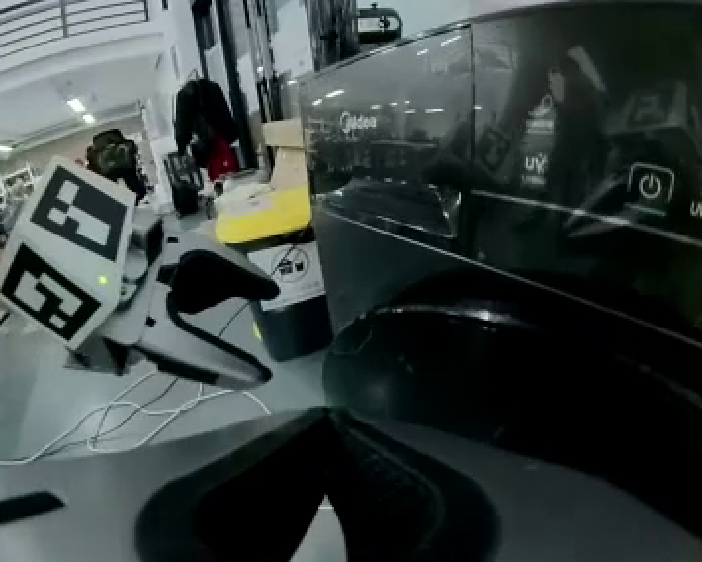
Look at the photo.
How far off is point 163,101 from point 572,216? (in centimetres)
553.7 centimetres
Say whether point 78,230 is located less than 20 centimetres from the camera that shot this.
yes
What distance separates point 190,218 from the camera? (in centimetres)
304.3 centimetres
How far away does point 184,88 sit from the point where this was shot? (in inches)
91.8 inches
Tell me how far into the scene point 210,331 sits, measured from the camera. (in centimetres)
128.3 centimetres
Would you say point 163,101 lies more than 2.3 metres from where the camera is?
yes
